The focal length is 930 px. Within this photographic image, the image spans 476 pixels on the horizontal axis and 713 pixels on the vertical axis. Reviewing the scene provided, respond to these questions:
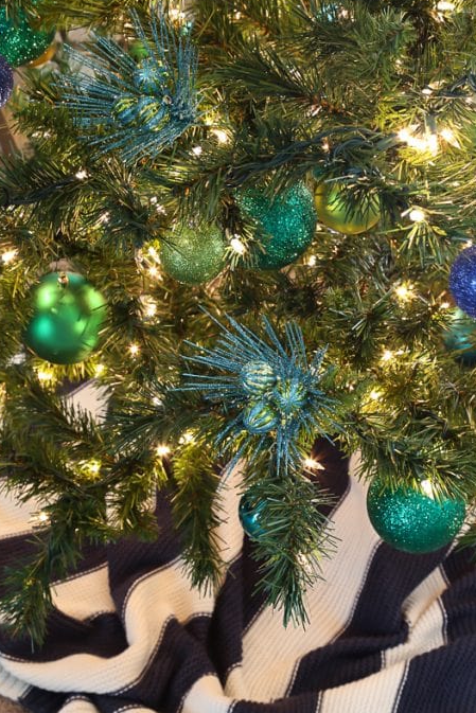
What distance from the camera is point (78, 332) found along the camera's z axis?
764 millimetres

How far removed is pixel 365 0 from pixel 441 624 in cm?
66

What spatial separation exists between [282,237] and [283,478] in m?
0.18

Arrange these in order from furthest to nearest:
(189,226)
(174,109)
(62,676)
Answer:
(62,676) → (189,226) → (174,109)

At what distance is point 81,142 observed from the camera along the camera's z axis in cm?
77

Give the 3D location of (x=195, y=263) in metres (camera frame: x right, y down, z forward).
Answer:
(-0.03, -0.07, 0.72)

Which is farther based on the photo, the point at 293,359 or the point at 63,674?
the point at 63,674

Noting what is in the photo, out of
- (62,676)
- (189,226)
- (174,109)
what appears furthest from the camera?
(62,676)

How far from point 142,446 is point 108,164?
223mm

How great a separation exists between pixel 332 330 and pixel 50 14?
0.35m

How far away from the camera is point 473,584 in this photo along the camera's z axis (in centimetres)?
102

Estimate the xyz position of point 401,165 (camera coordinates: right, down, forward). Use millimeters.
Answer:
(115, -134, 656)

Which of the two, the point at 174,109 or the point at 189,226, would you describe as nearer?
the point at 174,109

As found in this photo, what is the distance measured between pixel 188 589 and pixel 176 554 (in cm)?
5

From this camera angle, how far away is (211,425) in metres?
0.65

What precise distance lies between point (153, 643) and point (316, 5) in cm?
65

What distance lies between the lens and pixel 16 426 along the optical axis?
0.86 m

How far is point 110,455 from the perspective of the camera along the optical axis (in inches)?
31.5

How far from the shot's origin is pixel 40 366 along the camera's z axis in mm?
923

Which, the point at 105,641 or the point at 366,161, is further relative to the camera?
the point at 105,641

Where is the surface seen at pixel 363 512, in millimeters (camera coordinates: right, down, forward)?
(149, 186, 1112)

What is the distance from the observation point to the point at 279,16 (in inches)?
30.1

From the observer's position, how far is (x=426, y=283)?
85 centimetres
